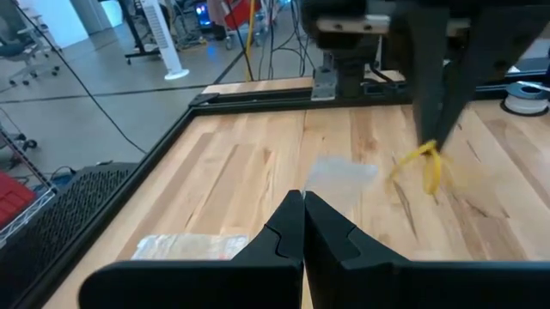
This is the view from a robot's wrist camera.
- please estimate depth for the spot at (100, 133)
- I'd estimate 2373 mm.
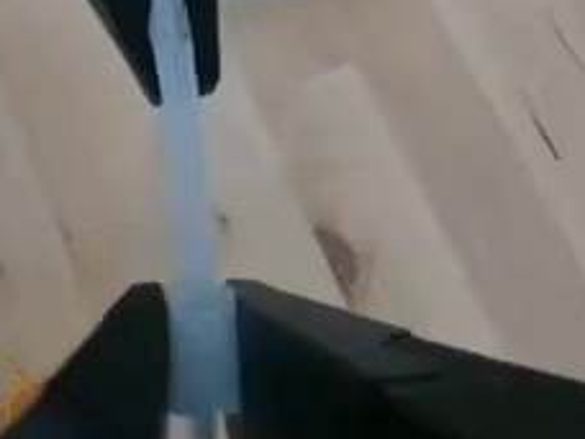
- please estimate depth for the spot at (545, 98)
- I'd estimate 349 mm.
